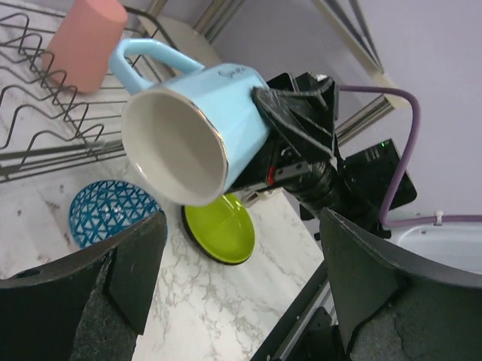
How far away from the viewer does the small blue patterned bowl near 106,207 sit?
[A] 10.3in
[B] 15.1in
[B] 15.1in
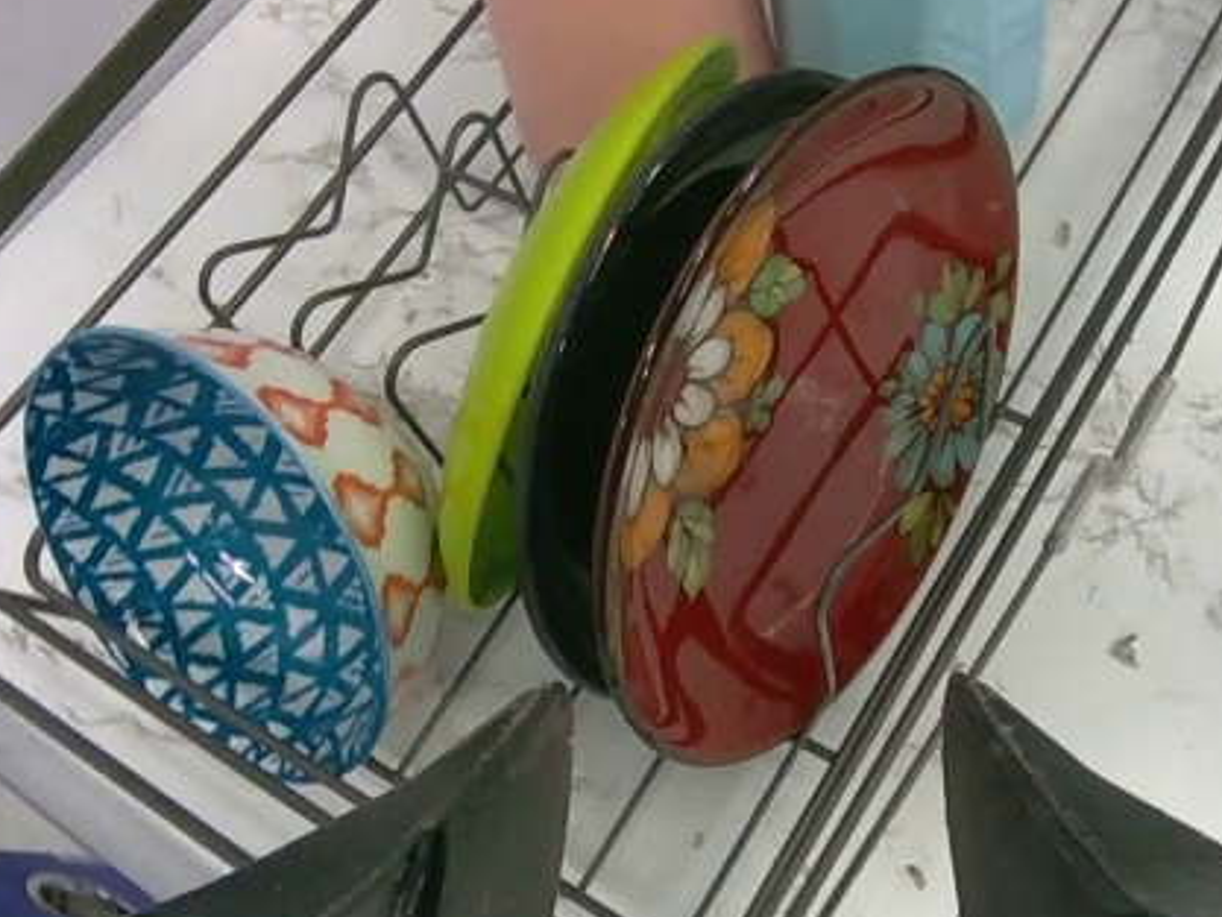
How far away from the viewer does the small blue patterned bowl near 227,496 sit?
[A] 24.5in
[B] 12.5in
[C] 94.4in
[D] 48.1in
[B] 12.5in
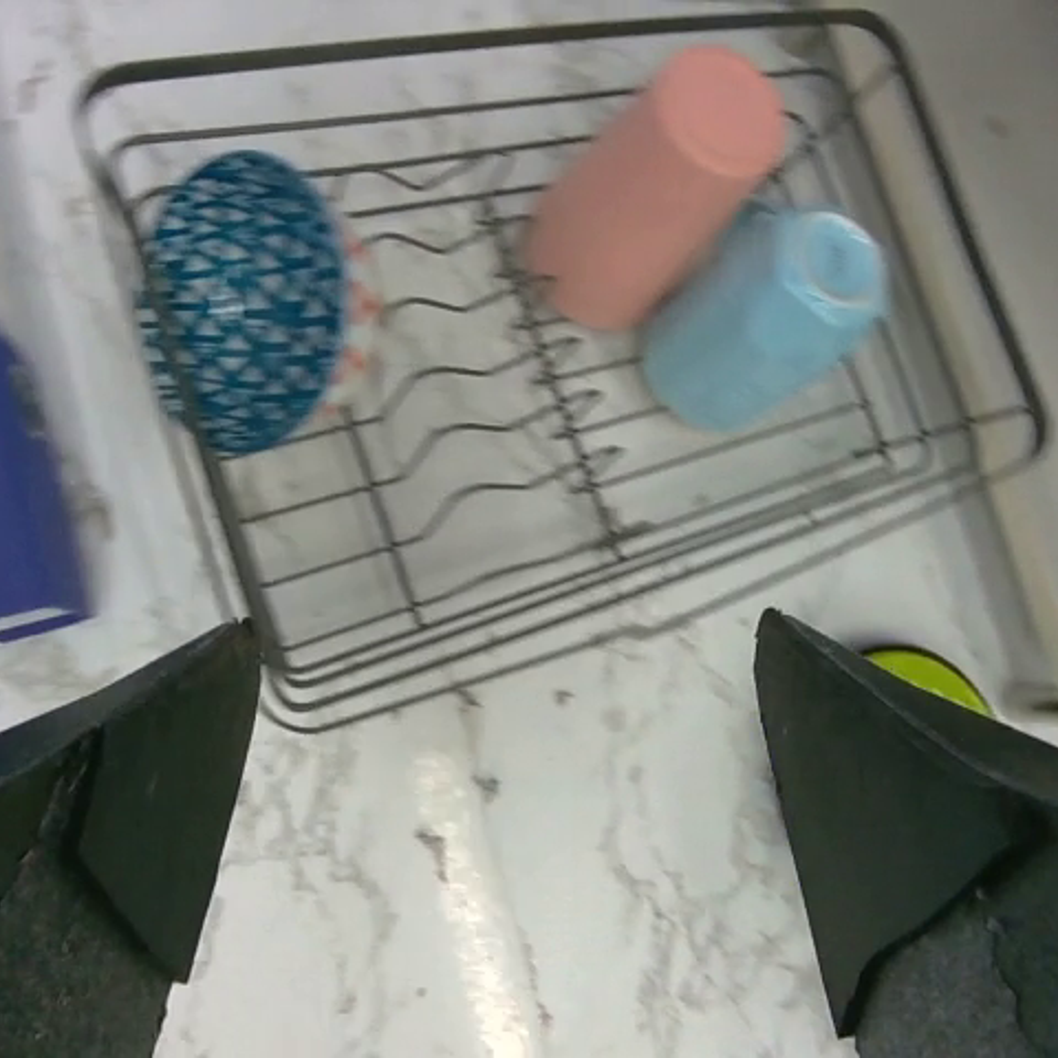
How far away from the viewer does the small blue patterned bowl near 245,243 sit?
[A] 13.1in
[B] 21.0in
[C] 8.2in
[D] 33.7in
[A] 13.1in
